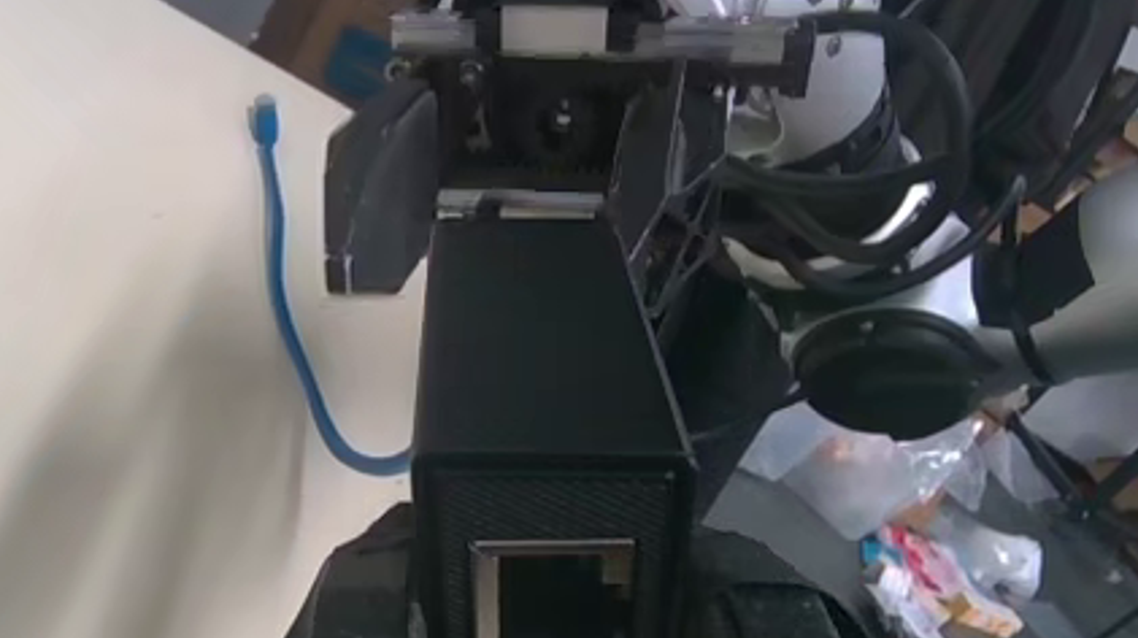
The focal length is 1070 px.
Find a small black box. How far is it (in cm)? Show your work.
Position in the image: (552, 471)
Endpoints: (420, 590), (679, 590)
Span in pixels = 679 - 420 = 259 px
True span ≈ 1.9 cm
Depth = focal length · true span / span in pixels = 1070 · 1.9 / 259 = 7.8 cm
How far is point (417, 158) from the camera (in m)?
0.190
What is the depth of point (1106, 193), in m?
0.333
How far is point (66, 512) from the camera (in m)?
0.256
